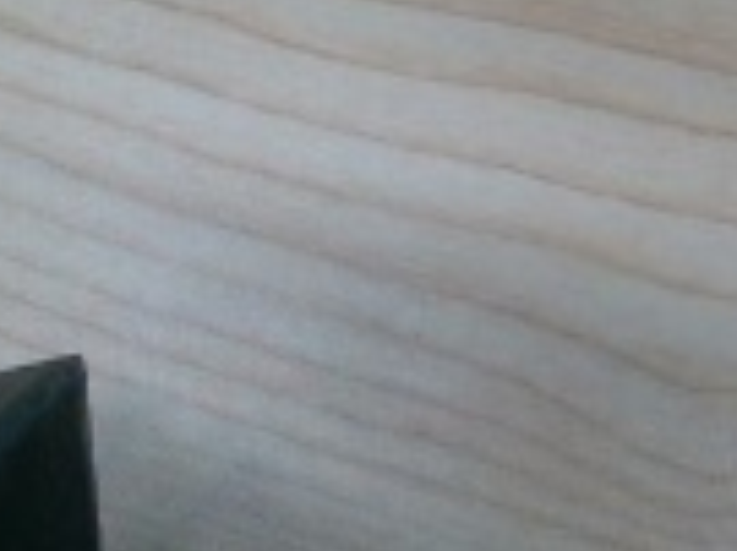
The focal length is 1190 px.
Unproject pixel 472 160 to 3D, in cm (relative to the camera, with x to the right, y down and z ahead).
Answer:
(1.1, -1.2, 12.3)

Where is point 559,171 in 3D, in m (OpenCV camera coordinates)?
(0.020, -0.010, 0.121)

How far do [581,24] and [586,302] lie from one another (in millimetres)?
36

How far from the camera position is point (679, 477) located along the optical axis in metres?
0.102

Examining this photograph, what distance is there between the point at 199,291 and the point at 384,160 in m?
0.023

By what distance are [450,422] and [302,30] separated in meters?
0.051

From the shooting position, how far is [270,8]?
13.6cm

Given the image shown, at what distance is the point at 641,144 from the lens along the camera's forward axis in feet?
0.401

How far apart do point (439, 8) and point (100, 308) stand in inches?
1.98

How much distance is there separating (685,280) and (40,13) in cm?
7.7

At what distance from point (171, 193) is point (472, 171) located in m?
0.031

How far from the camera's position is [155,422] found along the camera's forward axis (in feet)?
0.359

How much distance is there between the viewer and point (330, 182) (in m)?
0.123

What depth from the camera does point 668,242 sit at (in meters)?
0.116

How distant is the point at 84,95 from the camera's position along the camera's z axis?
0.131 metres

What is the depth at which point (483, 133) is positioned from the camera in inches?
4.91

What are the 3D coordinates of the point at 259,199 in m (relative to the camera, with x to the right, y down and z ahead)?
(-0.011, -0.008, 0.122)

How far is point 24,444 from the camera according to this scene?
0.078m
